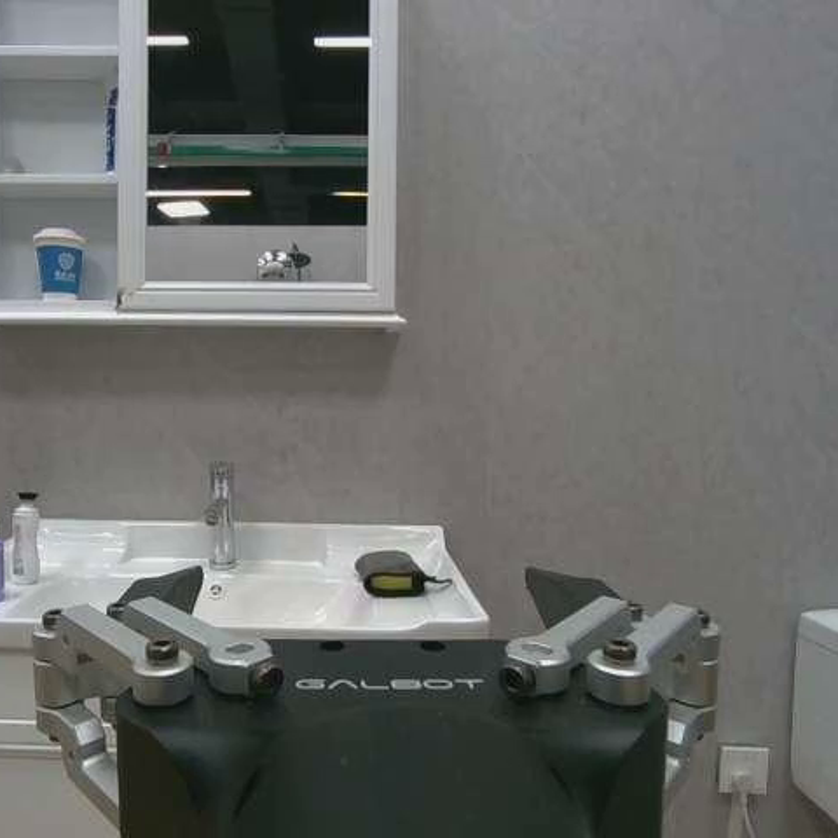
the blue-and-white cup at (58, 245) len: 0.12 meters
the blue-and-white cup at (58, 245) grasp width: 0.08 meters
